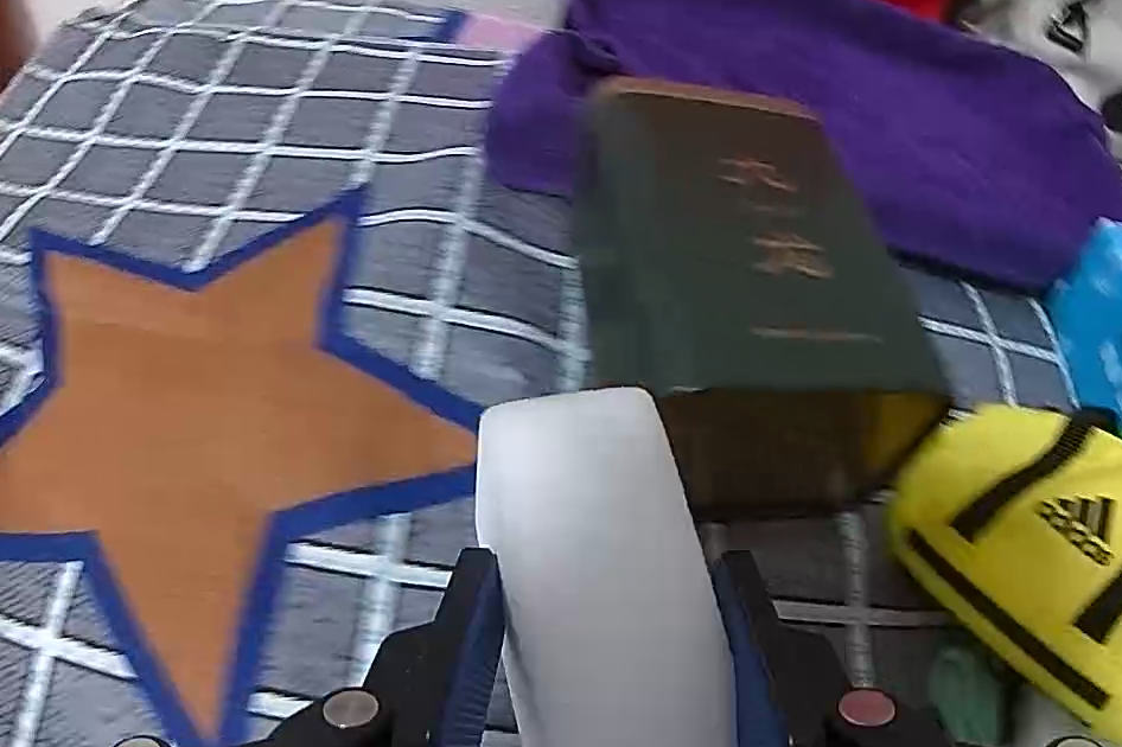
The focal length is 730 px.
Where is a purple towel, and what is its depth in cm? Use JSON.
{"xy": [969, 148], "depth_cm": 35.7}
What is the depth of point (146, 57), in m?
0.263
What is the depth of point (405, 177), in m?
0.247
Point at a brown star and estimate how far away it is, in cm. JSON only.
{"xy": [204, 421], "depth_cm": 17.7}
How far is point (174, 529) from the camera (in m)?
0.159
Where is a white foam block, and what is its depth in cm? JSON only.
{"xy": [619, 672], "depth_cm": 9.8}
